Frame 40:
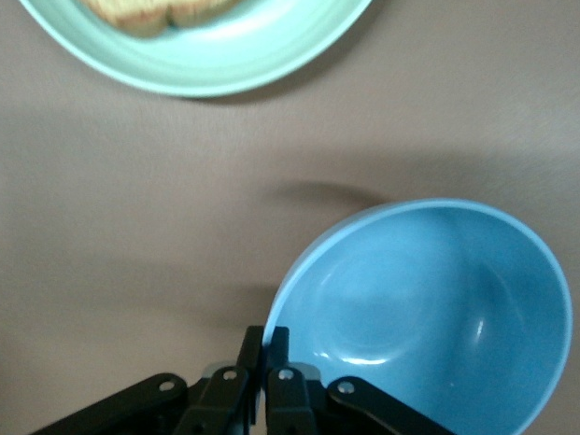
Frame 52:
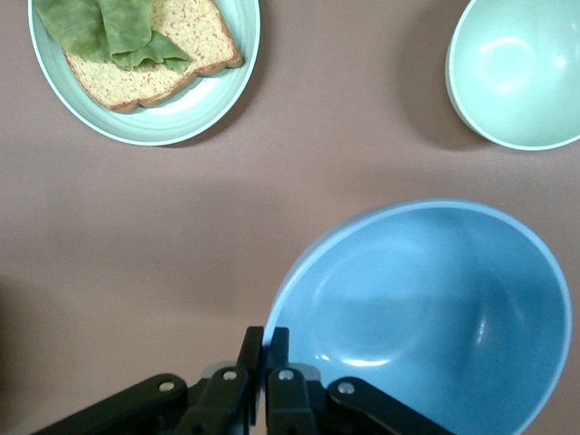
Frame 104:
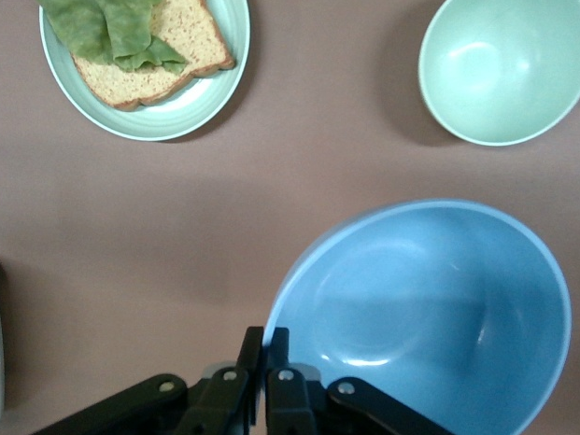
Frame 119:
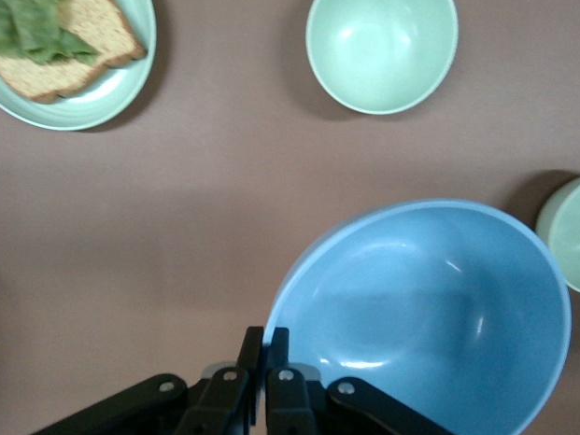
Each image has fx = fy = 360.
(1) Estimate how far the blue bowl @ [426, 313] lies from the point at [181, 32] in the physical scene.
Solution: Just about 35.8 cm.
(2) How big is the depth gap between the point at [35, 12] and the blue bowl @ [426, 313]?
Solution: Approximately 14.3 cm.
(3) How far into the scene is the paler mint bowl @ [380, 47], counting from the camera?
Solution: It's 37.3 cm away.
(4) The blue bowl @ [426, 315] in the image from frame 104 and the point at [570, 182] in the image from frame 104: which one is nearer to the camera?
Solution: the blue bowl @ [426, 315] in the image from frame 104
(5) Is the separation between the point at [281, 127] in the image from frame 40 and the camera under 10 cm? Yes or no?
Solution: No
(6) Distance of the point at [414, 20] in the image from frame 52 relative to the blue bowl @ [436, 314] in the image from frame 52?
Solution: Estimated: 25.7 cm.
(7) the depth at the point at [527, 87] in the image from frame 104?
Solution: Maybe 33.0 cm.
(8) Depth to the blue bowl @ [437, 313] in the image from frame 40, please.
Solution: Roughly 19.3 cm from the viewpoint.
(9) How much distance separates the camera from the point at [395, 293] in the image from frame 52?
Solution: Looks like 19.4 cm.
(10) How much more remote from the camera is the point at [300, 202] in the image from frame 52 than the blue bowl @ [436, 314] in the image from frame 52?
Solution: About 15.7 cm further away.
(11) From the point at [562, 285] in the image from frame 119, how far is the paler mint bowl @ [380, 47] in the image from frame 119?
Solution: Around 30.6 cm, point to point.
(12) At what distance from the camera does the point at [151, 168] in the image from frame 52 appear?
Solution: 35.5 cm, roughly.
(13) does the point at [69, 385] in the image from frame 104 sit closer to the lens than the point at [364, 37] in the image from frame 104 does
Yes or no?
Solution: No
